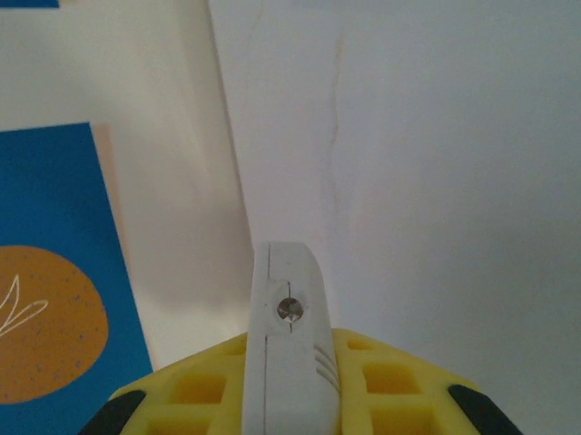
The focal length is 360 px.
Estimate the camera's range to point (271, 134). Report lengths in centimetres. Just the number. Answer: 26.7
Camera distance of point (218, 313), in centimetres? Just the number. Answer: 44.1
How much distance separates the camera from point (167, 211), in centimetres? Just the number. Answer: 40.6
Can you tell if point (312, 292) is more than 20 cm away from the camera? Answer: no
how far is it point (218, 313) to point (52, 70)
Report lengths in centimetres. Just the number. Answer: 31.6
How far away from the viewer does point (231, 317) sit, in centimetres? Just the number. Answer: 44.9
